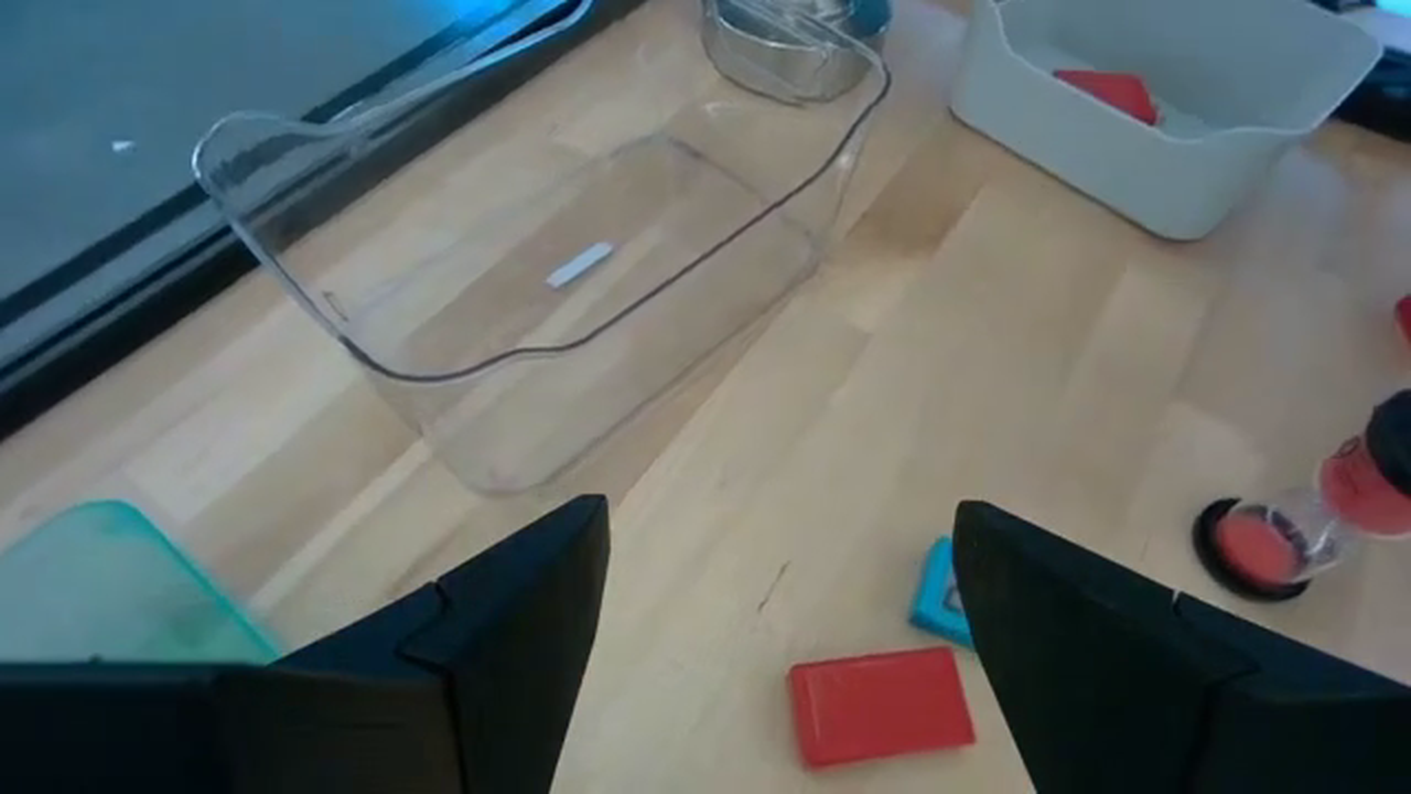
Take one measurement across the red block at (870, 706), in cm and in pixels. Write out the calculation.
Actual span ≈ 6.2 cm
Opposite edges: (794, 718), (962, 692)
Span in the image = √((962 - 794)² + (718 - 692)²) = 170 px
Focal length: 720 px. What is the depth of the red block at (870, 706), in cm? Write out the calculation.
Distance = focal length · actual span / span in the image = 720 · 6.2 / 170 = 26.3 cm
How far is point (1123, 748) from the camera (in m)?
0.068
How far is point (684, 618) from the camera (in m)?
0.286
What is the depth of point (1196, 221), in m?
0.400
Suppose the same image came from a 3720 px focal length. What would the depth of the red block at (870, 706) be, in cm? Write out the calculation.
Distance = focal length · actual span / span in the image = 3720 · 6.2 / 170 = 135.7 cm
